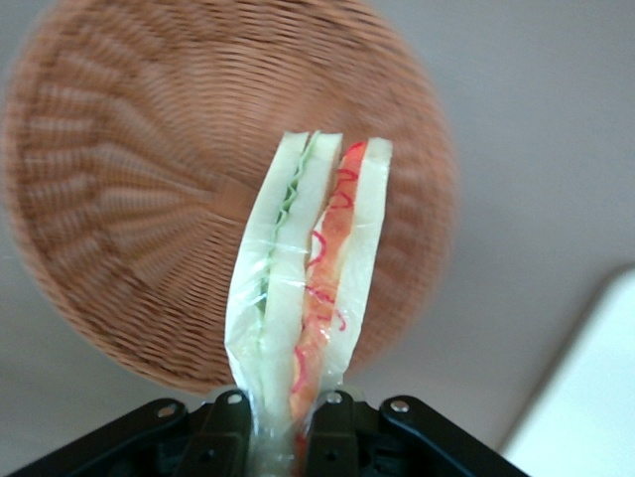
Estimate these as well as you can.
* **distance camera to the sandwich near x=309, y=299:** 12.0 cm
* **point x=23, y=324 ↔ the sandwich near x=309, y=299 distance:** 34.7 cm
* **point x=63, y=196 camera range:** 27.4 cm
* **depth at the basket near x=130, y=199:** 29.2 cm
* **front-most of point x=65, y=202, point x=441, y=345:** point x=65, y=202
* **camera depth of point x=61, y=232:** 27.6 cm
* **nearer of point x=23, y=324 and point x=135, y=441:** point x=135, y=441
